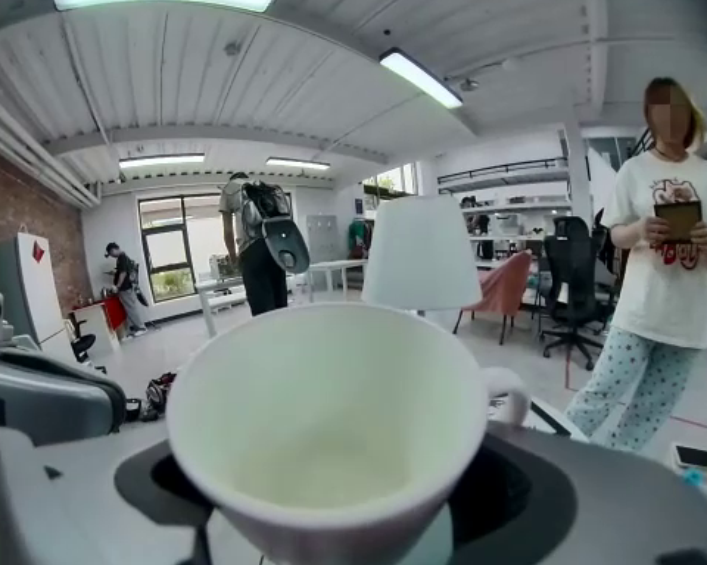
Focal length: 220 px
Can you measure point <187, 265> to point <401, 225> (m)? Approximately 5.085m
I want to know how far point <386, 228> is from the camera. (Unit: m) Approximately 0.354m
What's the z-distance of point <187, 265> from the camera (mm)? Approximately 3973mm
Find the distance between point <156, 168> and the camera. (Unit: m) Approximately 2.951m
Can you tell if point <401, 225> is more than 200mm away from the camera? Yes
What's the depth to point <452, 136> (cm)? Approximately 353.4cm
